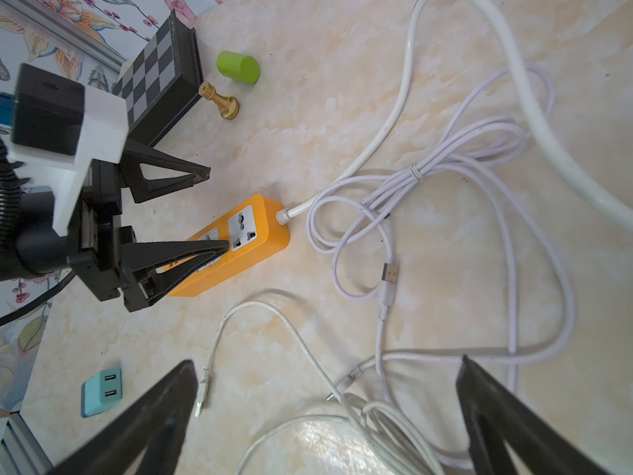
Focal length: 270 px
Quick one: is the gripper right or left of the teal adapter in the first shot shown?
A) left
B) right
B) right
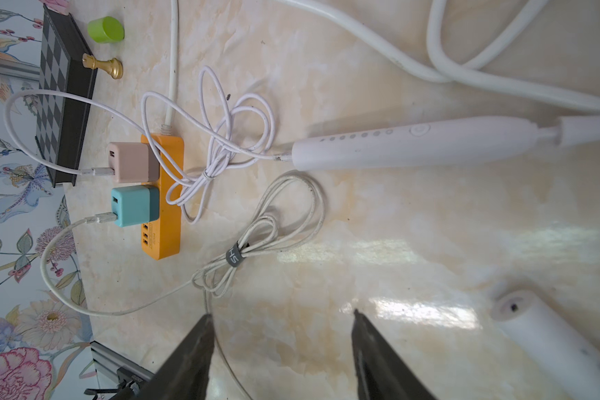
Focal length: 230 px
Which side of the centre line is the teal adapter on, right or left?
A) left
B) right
A) left
